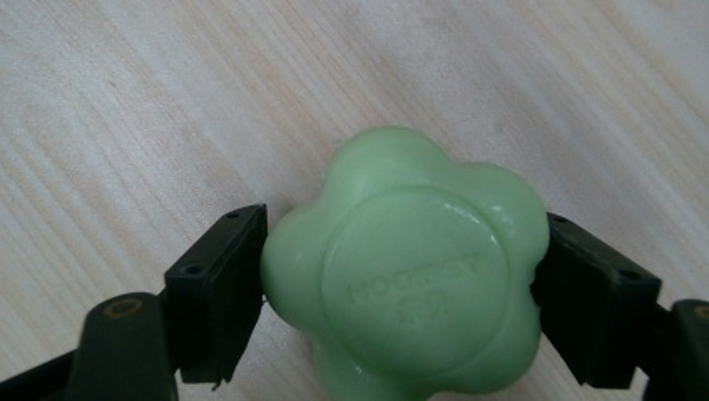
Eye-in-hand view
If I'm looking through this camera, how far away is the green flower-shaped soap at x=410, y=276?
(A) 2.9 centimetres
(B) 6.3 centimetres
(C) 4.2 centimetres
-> B
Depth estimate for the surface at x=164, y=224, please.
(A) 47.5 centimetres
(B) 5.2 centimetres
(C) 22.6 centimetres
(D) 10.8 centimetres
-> D
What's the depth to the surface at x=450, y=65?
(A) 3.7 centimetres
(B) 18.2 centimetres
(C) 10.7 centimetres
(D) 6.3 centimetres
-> C
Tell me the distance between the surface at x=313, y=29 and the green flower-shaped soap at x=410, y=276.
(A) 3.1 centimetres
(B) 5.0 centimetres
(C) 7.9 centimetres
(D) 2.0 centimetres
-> C
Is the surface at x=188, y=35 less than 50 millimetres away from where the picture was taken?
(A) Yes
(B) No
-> B
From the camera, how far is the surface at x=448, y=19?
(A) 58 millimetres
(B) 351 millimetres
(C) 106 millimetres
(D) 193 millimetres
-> C
